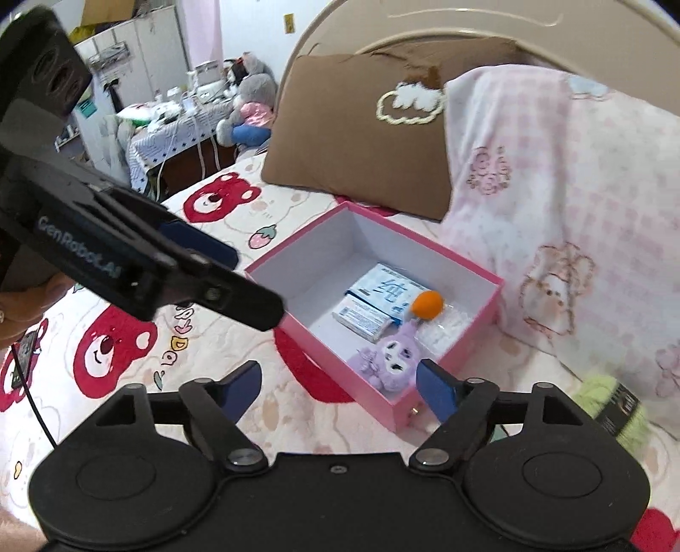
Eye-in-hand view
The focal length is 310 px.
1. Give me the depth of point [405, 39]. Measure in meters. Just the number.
0.498
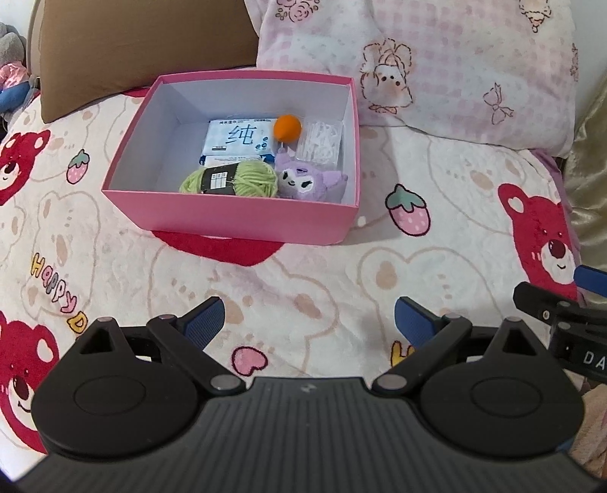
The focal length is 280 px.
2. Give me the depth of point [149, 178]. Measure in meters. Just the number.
0.362
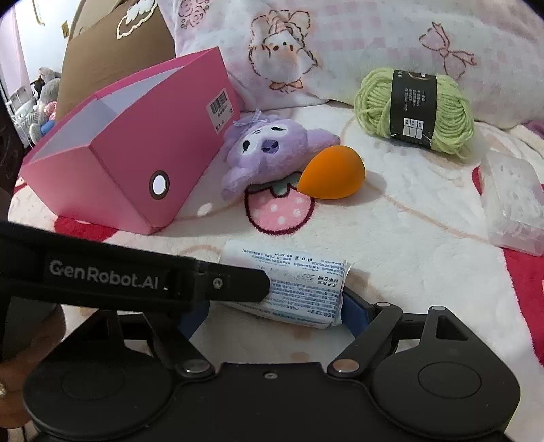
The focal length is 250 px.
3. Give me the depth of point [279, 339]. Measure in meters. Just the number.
0.136
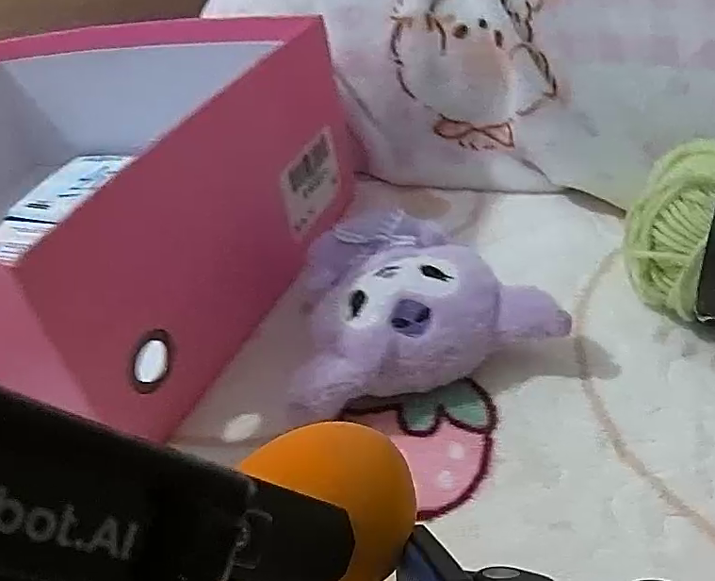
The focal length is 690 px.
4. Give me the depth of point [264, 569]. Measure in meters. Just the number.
0.104
